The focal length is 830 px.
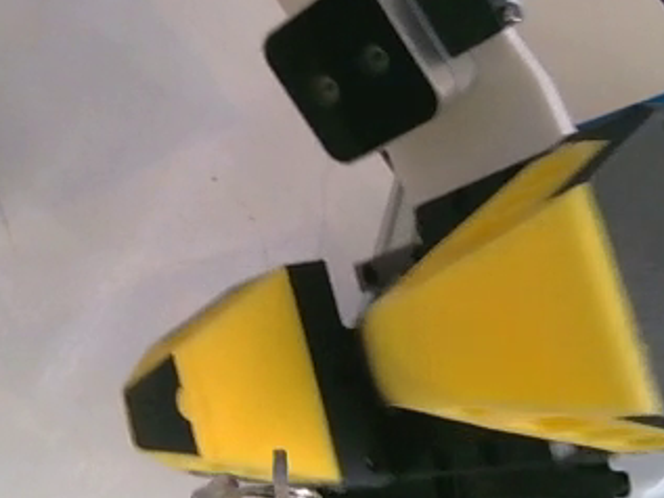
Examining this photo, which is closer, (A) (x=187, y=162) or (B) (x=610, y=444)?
(B) (x=610, y=444)

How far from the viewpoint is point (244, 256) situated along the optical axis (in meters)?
0.47

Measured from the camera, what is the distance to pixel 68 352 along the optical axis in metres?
0.35

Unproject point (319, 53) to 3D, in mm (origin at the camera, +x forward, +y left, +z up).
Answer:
(210, 3, 50)

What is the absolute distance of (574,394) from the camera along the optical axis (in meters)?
0.12

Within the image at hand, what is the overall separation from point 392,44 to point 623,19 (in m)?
0.47

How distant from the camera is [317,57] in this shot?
0.693ft

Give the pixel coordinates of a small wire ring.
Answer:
(227, 494)

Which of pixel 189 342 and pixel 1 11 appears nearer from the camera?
pixel 189 342

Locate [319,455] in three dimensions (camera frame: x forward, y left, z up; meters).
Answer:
(0.205, 0.003, -0.051)

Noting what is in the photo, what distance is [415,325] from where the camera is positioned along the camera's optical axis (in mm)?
121

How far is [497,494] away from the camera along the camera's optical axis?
40.3cm

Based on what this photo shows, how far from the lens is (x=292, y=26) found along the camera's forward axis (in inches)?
8.29

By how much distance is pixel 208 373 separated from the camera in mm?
191

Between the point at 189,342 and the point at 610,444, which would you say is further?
the point at 189,342

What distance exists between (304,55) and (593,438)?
4.85 inches

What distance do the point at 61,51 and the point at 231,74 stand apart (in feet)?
0.45

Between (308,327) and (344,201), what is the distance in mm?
377
